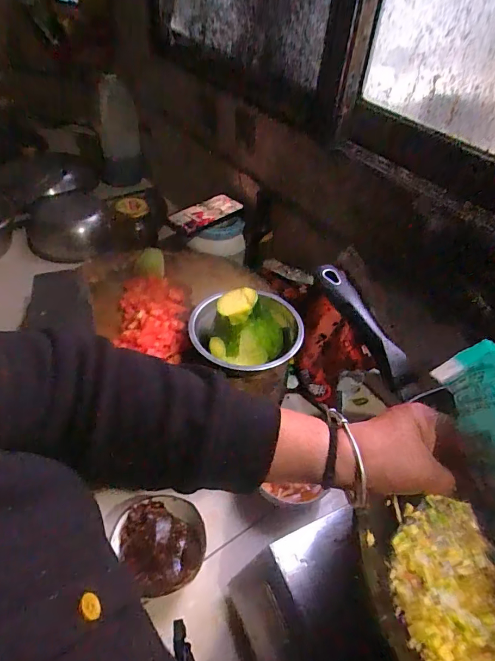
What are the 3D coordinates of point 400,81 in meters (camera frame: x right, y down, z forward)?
(0.209, -0.340, 0.567)

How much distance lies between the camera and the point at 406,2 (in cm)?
53.3

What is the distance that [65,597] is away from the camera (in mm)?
433

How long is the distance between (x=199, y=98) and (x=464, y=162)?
544 mm

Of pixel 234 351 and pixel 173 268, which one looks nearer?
pixel 234 351

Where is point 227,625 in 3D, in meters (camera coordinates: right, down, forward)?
(-0.023, 0.347, 0.489)

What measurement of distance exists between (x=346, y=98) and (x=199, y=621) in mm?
761

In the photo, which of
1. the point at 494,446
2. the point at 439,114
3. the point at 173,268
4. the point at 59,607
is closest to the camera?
the point at 494,446

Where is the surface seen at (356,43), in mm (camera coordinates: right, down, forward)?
(157, -413, 598)

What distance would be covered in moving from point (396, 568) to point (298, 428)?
0.22 meters

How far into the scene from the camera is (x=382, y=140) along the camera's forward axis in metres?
0.58

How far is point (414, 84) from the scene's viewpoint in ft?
1.82

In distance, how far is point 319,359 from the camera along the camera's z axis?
2.320ft

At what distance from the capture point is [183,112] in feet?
2.83

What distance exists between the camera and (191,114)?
2.878ft

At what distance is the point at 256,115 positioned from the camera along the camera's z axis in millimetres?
760

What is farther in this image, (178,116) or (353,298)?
(178,116)

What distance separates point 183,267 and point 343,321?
12.51 inches

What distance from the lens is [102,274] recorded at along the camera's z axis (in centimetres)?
72.7

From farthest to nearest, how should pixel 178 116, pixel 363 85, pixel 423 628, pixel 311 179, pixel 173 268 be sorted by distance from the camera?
pixel 178 116, pixel 173 268, pixel 311 179, pixel 363 85, pixel 423 628

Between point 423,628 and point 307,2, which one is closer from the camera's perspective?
point 423,628

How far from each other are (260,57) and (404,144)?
1.054 ft

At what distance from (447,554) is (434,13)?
621mm
